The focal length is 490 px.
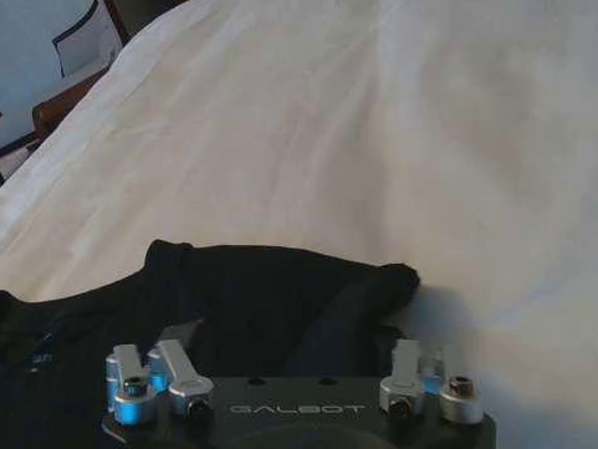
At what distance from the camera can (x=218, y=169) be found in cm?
38.5

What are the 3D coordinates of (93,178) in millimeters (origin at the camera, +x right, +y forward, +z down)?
(-221, 507, -50)

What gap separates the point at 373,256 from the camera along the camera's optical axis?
24.7cm

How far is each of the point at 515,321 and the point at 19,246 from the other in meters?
0.442

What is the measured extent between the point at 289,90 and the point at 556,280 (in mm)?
304

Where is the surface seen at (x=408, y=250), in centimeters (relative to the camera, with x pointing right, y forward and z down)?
(5.2, 23.9, 1.3)

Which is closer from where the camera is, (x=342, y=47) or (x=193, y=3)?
(x=342, y=47)

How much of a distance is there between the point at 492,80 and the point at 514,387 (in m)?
0.193

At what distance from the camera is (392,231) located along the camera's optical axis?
252 mm

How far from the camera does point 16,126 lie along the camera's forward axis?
3.022 meters

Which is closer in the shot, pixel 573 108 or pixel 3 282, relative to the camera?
pixel 573 108

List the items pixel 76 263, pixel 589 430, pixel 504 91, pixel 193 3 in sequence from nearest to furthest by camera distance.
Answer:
pixel 589 430
pixel 504 91
pixel 76 263
pixel 193 3

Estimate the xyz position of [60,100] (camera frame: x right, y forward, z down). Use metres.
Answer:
(-0.746, 1.458, -0.390)

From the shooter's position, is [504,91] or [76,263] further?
[76,263]

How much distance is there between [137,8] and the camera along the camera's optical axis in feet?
8.620

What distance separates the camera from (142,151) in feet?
1.656

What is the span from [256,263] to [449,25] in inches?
9.41

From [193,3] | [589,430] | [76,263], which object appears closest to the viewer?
[589,430]

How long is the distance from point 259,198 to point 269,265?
7.4cm

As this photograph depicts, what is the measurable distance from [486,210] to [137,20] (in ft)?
9.253

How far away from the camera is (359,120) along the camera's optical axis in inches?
13.42

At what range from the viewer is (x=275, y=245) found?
282 mm

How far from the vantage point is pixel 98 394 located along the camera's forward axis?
0.249 metres
